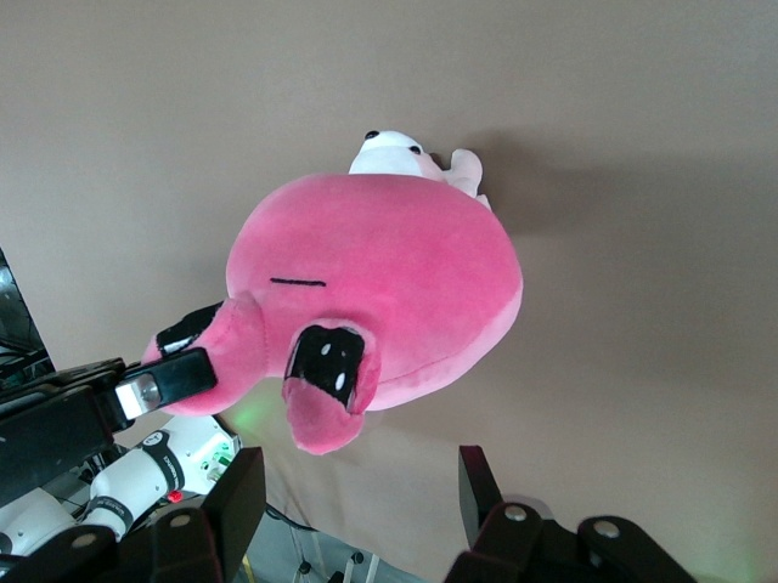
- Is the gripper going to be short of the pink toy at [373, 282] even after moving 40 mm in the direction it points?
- Yes.
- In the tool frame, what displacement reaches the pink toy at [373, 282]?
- Right: 3 mm, up: 57 mm and forward: 73 mm.
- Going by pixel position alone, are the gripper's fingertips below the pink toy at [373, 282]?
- Yes.
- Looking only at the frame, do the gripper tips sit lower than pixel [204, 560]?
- No.
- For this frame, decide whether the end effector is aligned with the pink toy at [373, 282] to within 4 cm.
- No.
